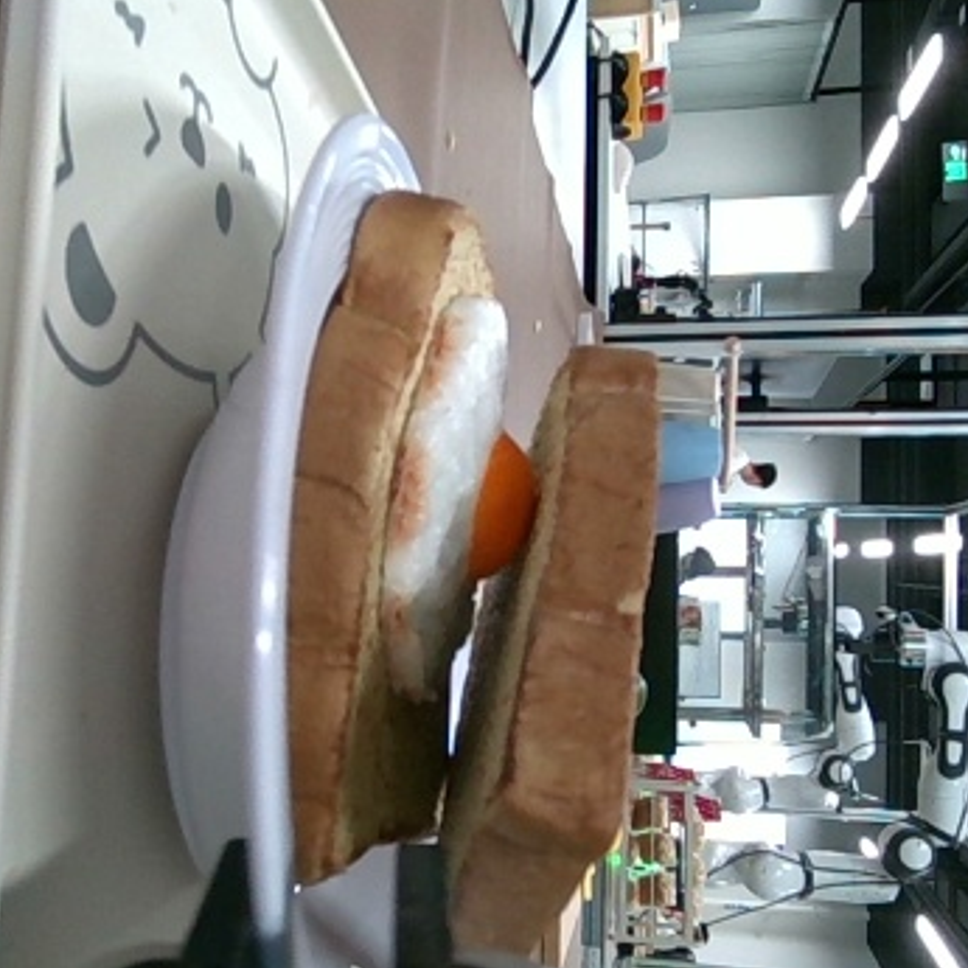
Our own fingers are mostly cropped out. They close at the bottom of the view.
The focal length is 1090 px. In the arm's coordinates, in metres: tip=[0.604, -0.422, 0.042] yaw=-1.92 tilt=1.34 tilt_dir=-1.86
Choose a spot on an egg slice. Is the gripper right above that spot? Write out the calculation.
Egg slice: pixel (447, 469)
Going straight down, the gripper lands at: (69, 920)
Gap right in the picture ≈ 0.025 m
Gap up in the picture ≈ 0.072 m
Picture right, in the arm's axes = (cos(yaw), sin(yaw)) = (cos(-1.92), sin(-1.92)) = (-0.342, -0.940)
Picture up, in the arm's axes = (-sin(yaw), cos(yaw)) = (0.940, -0.342)
Move = gap right · picture right + gap up · picture up = 0.025 · (-0.342, -0.940) + 0.072 · (0.940, -0.342) = (0.059, -0.048) m
New position = tip + move = (0.604, -0.422) + (0.059, -0.048) = (0.663, -0.470) m
Distance to move = √(0.059² + (-0.048)²) = 0.076 m
Lined up (within 0.02 m)? 0.076 ≥ 0.02, so no
